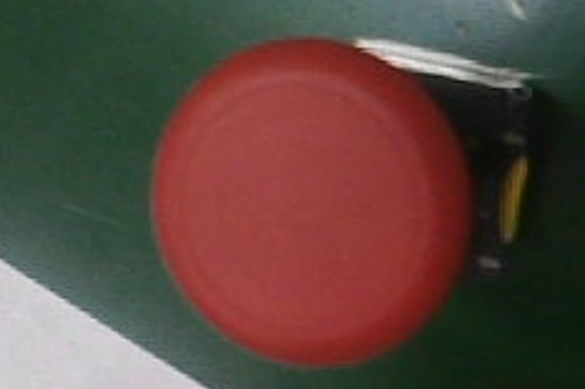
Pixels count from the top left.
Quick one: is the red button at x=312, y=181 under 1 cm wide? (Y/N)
N
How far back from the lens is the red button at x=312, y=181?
13.3 cm
